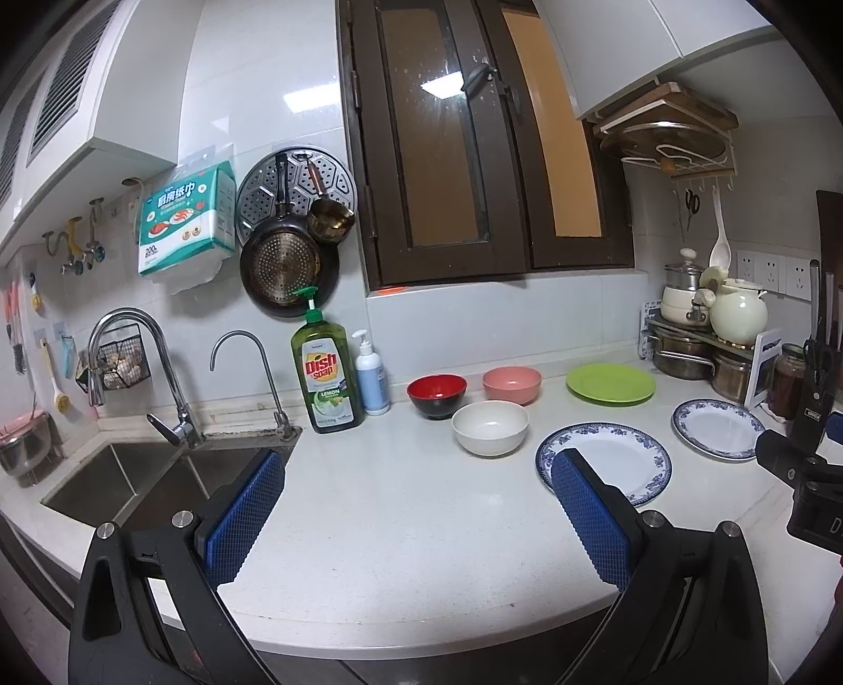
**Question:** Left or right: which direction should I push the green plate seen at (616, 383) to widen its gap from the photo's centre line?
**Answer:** Right

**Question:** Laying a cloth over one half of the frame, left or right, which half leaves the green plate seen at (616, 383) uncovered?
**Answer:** Left

